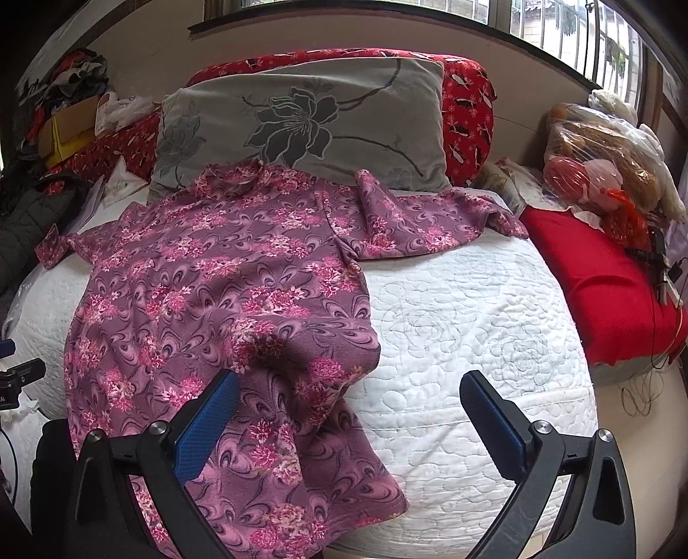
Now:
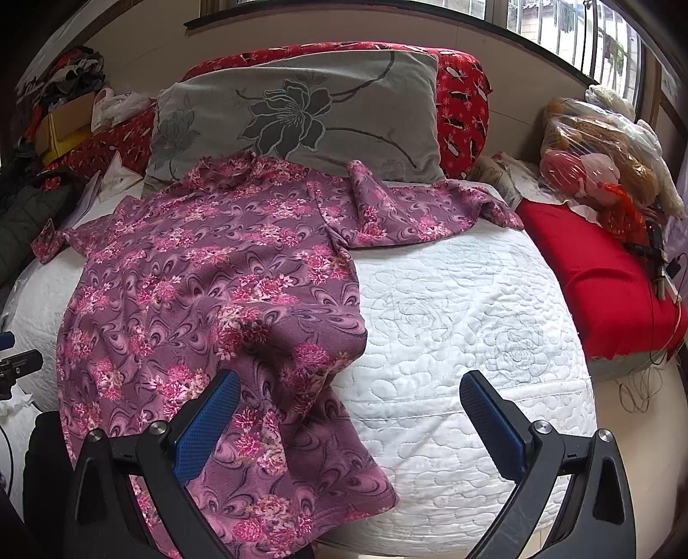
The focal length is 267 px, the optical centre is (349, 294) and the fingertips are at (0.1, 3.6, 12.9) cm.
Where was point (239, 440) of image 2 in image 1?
[255, 451]
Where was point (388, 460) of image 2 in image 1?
[399, 468]
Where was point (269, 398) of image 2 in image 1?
[284, 410]
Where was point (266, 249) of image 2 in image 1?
[277, 260]
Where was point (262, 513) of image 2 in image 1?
[278, 521]
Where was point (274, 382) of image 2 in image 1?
[289, 394]
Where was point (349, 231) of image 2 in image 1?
[359, 243]
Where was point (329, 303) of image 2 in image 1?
[340, 316]
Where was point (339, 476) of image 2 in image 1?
[352, 484]
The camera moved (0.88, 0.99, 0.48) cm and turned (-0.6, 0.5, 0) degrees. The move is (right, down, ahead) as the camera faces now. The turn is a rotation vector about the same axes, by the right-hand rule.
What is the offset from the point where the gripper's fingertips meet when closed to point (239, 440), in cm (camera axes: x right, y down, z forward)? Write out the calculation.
In image 1: (255, 451)
Lens distortion: too large to triangulate
Depth ≈ 17.1 cm
Right of the camera ≈ -8.4 cm
Down from the camera ≈ 11.2 cm
From the fingertips = (right, down, depth) - fingertips = (-8.4, 11.2, 17.1) - (0.1, 3.6, 12.9) = (-8.5, 7.6, 4.2) cm
Is that point where the fingertips would close? no
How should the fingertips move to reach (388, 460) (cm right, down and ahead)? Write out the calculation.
In image 1: (399, 468)
Lens distortion: too large to triangulate
Depth ≈ 18.4 cm
Right of the camera ≈ 3.2 cm
Down from the camera ≈ 13.5 cm
From the fingertips = (right, down, depth) - fingertips = (3.2, 13.5, 18.4) - (0.1, 3.6, 12.9) = (3.1, 9.9, 5.5) cm
Is that point where the fingertips would close? no
